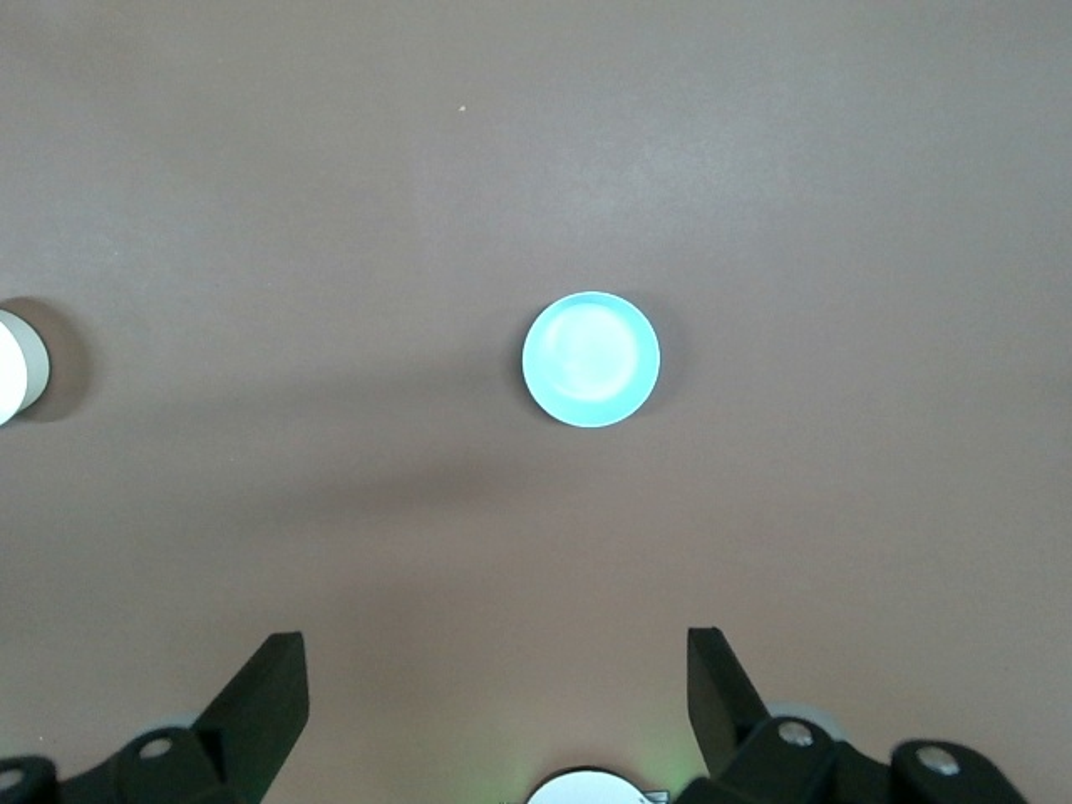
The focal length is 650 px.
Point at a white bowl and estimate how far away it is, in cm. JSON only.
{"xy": [12, 365], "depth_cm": 56.2}
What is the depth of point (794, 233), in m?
0.581
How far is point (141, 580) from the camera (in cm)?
66.2
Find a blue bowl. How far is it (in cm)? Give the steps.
Location: (592, 362)
Opposite edges: (521, 360), (660, 360)
Apparent size = 660 - 521 = 139 px
Actual size ≈ 12.5 cm
Distance = focal length * actual size / apparent size = 650 * 12.5 / 139 = 58.5 cm
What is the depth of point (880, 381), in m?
0.609
